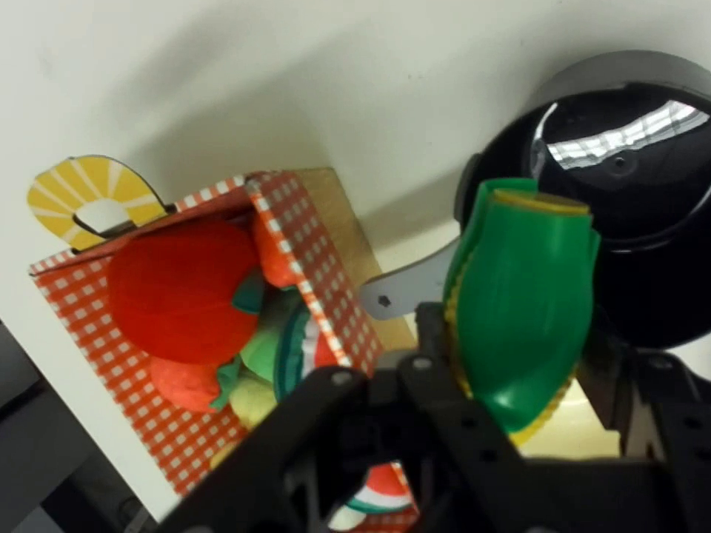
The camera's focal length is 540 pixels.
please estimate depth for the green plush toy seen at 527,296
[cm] Roughly 12.8 cm.
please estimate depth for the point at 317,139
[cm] Roughly 32.7 cm.
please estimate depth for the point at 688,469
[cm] Roughly 8.0 cm.
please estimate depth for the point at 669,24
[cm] Roughly 23.1 cm.
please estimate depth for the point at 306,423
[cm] Roughly 10.4 cm.
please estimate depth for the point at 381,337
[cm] Roughly 30.7 cm.
